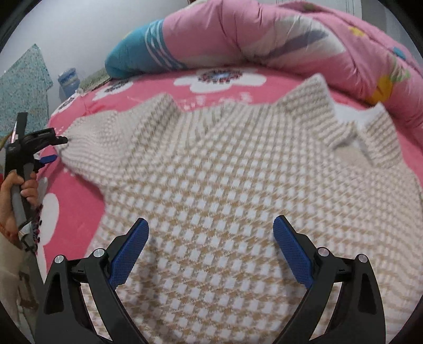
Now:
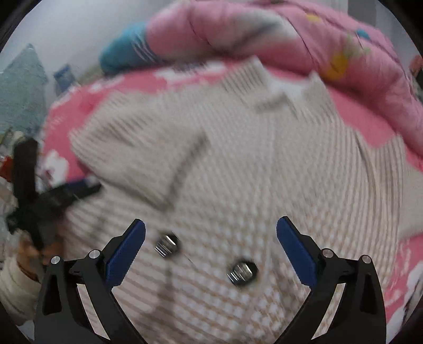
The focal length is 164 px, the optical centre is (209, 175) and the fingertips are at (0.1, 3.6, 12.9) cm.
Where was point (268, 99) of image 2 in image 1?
[337, 130]
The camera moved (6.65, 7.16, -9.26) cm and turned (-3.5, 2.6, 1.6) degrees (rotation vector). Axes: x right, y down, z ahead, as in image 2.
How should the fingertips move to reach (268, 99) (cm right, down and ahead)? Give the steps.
Match in image 1: (337, 130)
Lens distortion: too large to triangulate
Depth by eye ≈ 24.7 cm
Right of the camera ≈ 10.1 cm
Down from the camera ≈ -13.0 cm
From the fingertips = (right, down, depth) − fingertips = (10.1, -13.0, 24.7) − (0.1, 3.6, 12.9) = (10.0, -16.6, 11.8) cm
Would the fingertips close on that exact spot? no
